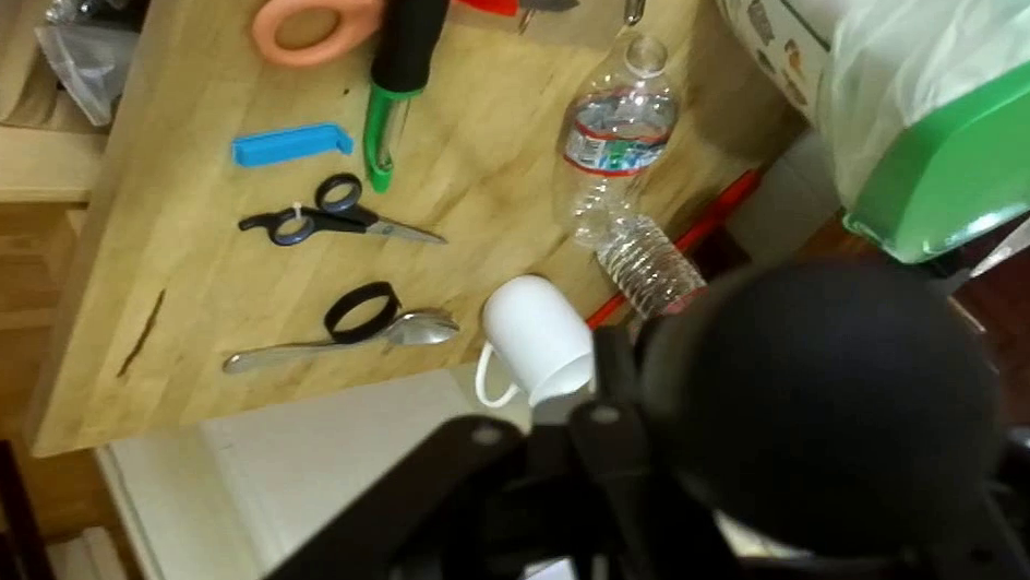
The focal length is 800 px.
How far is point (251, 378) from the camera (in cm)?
59.5
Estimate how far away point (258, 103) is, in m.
0.394
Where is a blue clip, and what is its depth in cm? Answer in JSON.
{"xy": [271, 146], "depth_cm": 41.1}
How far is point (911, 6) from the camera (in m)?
0.380
